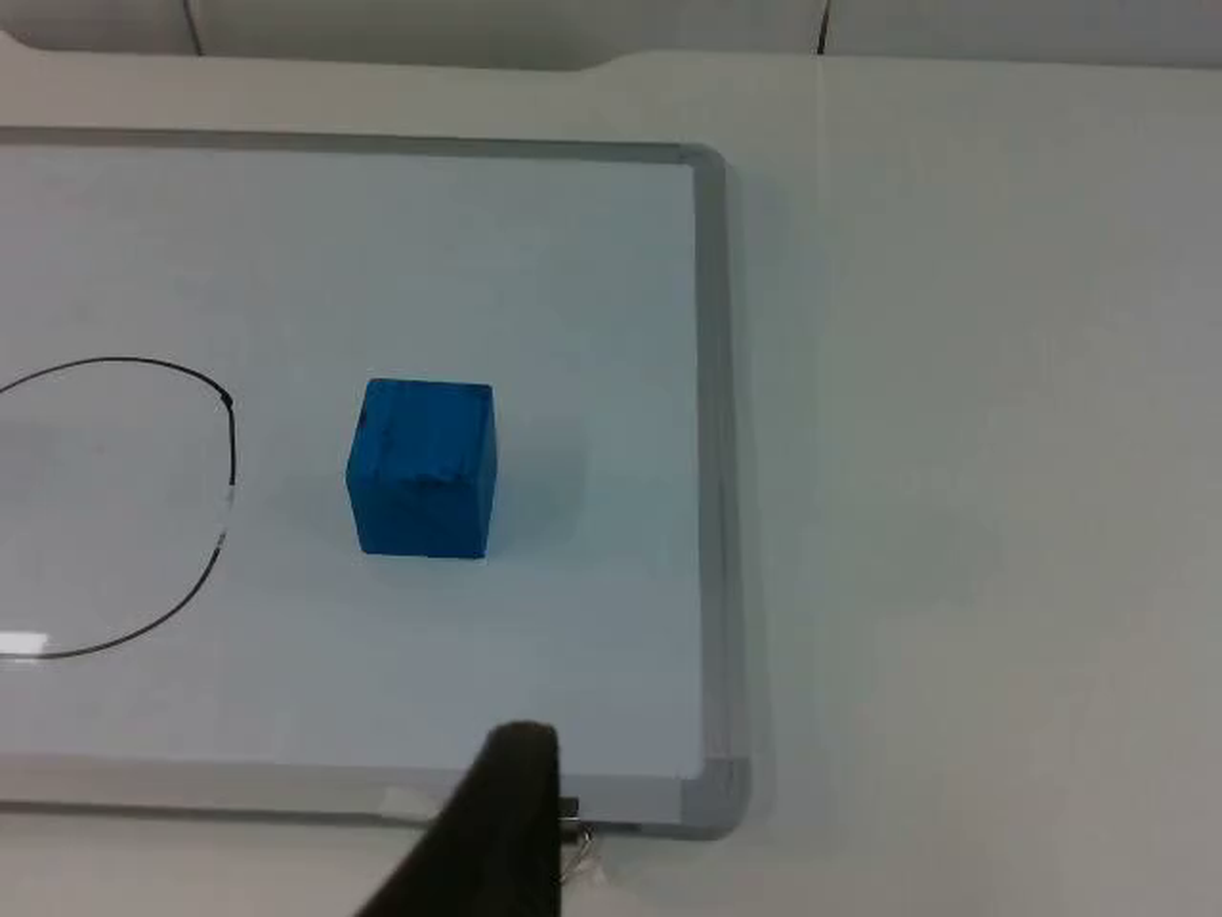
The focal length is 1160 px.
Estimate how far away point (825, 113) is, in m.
0.672
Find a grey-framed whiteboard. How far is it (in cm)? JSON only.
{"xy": [210, 654], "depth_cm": 43.8}
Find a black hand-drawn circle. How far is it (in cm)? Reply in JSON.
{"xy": [90, 362], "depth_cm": 53.6}
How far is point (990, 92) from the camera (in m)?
0.684
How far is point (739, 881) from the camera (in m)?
0.387
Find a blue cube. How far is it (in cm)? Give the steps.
Position in the image: (422, 463)
Edge pixels: (416, 554), (426, 382)
Apparent span = √((426 − 416)² + (554 − 382)²) = 172 px
Real span ≈ 6.8 cm
Depth = focal length × real span ÷ apparent span = 1160 × 6.8 ÷ 172 = 45.9 cm
